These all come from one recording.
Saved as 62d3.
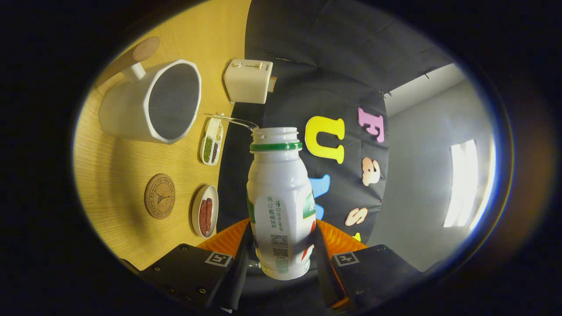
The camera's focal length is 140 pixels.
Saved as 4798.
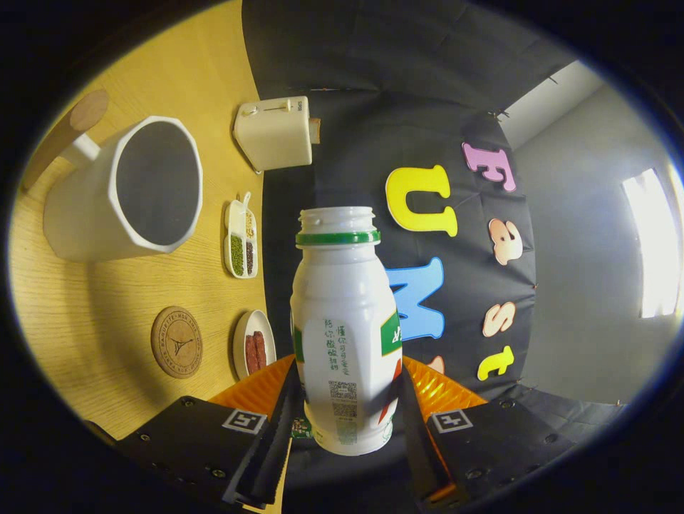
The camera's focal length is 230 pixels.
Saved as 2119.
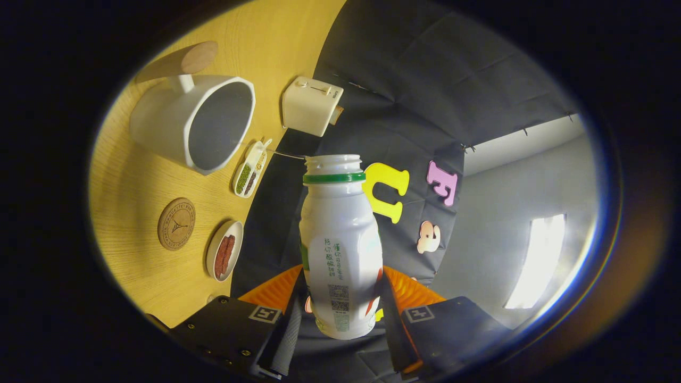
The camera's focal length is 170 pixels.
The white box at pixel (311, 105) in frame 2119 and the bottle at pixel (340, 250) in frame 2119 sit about 51.7 cm from each other.
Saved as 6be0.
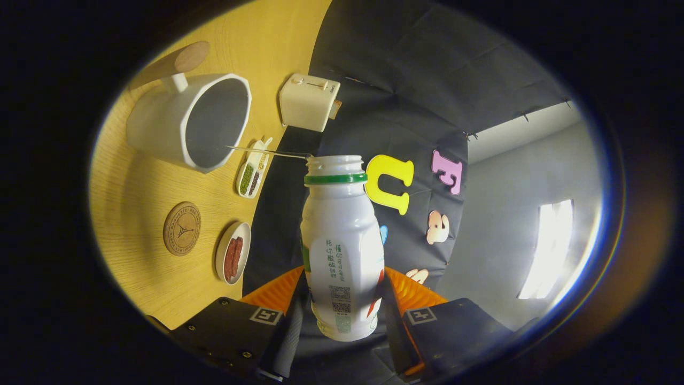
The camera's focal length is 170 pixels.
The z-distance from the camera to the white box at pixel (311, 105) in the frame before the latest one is 45.2 cm.
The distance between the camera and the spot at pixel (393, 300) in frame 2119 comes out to 8.1 cm.
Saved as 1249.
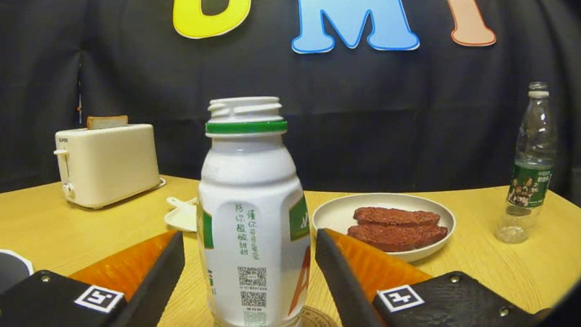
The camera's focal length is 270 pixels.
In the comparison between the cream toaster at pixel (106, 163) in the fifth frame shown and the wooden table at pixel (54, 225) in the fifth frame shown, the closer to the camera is the wooden table.
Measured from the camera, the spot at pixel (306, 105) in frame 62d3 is 84.3 cm away.
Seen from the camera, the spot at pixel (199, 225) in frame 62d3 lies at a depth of 34.2 cm.
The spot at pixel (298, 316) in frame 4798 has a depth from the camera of 9.3 cm.
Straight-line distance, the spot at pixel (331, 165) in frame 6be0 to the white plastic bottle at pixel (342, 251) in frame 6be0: 5.1 cm.
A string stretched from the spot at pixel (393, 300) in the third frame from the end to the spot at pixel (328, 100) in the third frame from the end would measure 55.7 cm.
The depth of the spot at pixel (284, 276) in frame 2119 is 11.1 cm.
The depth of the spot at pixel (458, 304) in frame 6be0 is 6.0 cm.
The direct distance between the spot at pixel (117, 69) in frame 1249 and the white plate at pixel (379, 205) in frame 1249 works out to 91.9 cm.
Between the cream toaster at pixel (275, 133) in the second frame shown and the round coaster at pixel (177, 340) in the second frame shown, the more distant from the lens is the cream toaster.
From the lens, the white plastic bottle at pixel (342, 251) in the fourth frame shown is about 8.6 cm away.
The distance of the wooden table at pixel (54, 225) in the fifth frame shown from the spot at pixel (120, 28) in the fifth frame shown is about 82.0 cm.
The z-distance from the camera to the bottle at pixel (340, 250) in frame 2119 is 8.6 cm.
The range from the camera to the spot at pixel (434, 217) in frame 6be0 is 94.7 cm.
